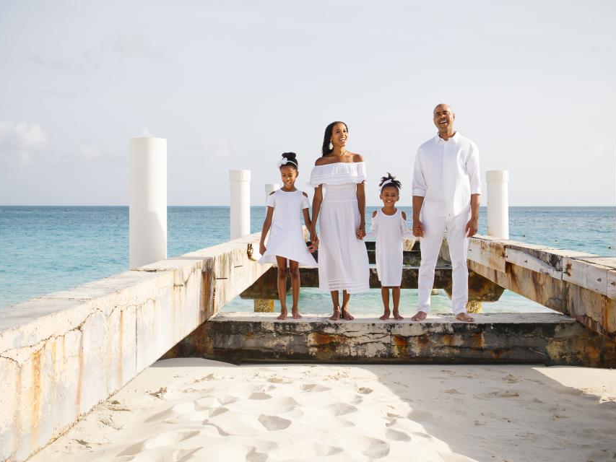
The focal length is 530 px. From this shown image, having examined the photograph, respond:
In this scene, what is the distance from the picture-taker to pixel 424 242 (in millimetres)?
5248

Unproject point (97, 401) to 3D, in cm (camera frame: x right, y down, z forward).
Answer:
(-121, 98, 298)

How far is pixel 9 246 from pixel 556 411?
33974mm

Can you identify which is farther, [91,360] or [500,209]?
[500,209]

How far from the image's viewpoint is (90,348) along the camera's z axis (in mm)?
2879

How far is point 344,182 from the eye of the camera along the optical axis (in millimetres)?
5101

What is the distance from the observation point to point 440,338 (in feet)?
16.2

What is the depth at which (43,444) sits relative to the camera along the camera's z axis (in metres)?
2.46

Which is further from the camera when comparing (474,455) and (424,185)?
(424,185)

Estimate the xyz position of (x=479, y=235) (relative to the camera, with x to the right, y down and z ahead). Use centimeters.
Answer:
(294, 8, 912)

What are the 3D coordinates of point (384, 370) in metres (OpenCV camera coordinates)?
(0.68, 1.24, 4.70)

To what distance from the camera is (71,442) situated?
10.1ft

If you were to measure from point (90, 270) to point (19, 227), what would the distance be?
3596cm

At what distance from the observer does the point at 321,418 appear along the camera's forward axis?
3.28 metres

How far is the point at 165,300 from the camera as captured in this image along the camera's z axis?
13.2 ft

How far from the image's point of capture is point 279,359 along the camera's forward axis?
16.4ft

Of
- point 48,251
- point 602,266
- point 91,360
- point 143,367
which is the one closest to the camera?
point 91,360

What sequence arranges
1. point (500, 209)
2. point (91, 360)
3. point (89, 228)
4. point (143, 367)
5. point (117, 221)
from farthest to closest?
point (117, 221)
point (89, 228)
point (500, 209)
point (143, 367)
point (91, 360)

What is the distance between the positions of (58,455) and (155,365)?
1916 mm

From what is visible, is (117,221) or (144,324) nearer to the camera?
(144,324)

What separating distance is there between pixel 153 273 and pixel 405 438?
2176 mm

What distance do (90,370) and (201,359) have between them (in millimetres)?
2154

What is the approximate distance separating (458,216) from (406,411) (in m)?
2.13
